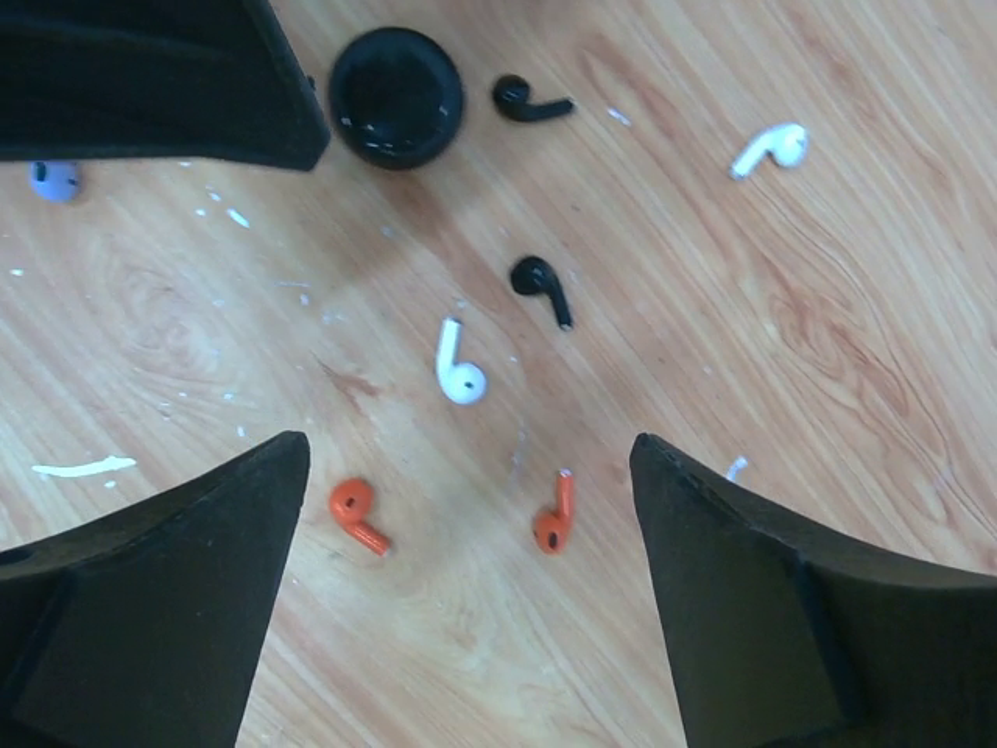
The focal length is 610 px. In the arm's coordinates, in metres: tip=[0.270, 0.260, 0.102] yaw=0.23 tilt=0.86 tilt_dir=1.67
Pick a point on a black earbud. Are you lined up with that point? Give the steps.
Black earbud: pixel (510, 92)
Spot straight below the gripper: (443, 417)
Offset right in the picture ≈ 0.025 m
Offset up in the picture ≈ 0.123 m
Picture right, in the arm's axes = (cos(yaw), sin(yaw)) = (cos(0.23), sin(0.23)) = (0.974, 0.228)
Picture up, in the arm's axes = (-sin(yaw), cos(yaw)) = (-0.228, 0.974)
Move = offset right * picture right + offset up * picture up = 0.025 * (0.974, 0.228) + 0.123 * (-0.228, 0.974) = (-0.004, 0.126) m
Goal = tip + move = (0.270, 0.260) + (-0.004, 0.126) = (0.266, 0.386) m
Length of the move = sqrt((-0.004)^2 + 0.126^2) = 0.126 m
Lined up (within 0.02 m)? 0.126 >= 0.02, so no
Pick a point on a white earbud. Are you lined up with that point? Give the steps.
White earbud: pixel (461, 381)
Spot straight below the gripper: (443, 417)
Offset right in the picture ≈ 0.006 m
Offset up in the picture ≈ 0.014 m
Picture right, in the arm's axes = (cos(yaw), sin(yaw)) = (cos(0.23), sin(0.23)) = (0.974, 0.228)
Picture up, in the arm's axes = (-sin(yaw), cos(yaw)) = (-0.228, 0.974)
Move = offset right * picture right + offset up * picture up = 0.006 * (0.974, 0.228) + 0.014 * (-0.228, 0.974) = (0.003, 0.015) m
Goal = tip + move = (0.270, 0.260) + (0.003, 0.015) = (0.273, 0.275) m
Length of the move = sqrt(0.003^2 + 0.015^2) = 0.015 m
Lined up (within 0.02 m)? 0.015 < 0.02, so yes
